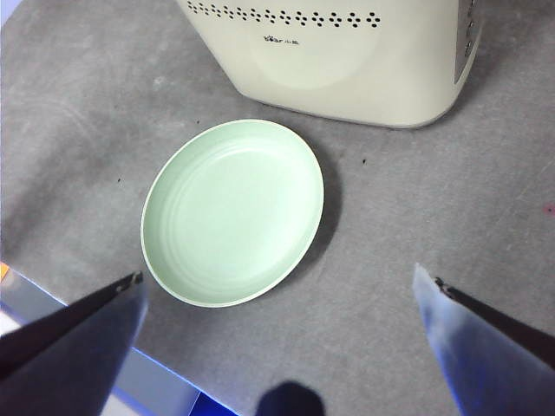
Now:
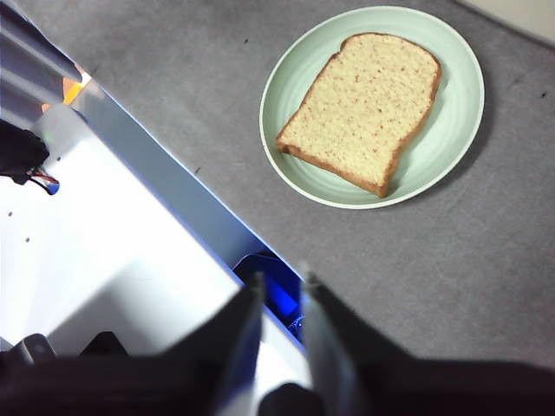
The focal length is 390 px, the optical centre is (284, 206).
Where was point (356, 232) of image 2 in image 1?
[245, 327]
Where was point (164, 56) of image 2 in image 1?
[48, 212]
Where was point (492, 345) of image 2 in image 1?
[387, 402]
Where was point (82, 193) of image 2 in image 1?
out of view
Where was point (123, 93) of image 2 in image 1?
[13, 256]
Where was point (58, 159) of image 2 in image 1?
out of view
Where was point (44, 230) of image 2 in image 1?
out of view
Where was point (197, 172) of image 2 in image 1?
hidden
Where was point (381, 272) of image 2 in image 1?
[275, 360]
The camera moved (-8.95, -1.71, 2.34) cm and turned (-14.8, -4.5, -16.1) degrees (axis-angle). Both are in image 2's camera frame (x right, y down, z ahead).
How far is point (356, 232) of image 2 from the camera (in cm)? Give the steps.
In image 1: (245, 327)
Lens distortion: small
With the camera's turn undone = (245, 327) rotated by (14.8, 4.5, 16.1) degrees = (260, 213)
Parallax in x = 260 - 356 = -96 px
Pixels from centre = 260 - 284 = -24 px
Depth = (focal length × move right - pixels from centre × move ahead) / parallax = (390 × (-8.95) - (-24) × 2.34) / (-96) = (-3490.5 - (-56.16)) / (-96) = -3434.34 / (-96) = 35.8 cm
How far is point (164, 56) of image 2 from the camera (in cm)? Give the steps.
In image 1: (48, 212)
Lens distortion: small
With the camera's turn undone = (48, 212) rotated by (14.8, 4.5, 16.1) degrees = (99, 49)
Parallax in x = 99 - 164 = -65 px
Pixels from centre = 99 - 284 = -185 px
Depth = (focal length × move right - pixels from centre × move ahead) / parallax = (390 × (-8.95) - (-185) × 2.34) / (-65) = (-3490.5 - (-432.9)) / (-65) = -3057.6 / (-65) = 47.0 cm
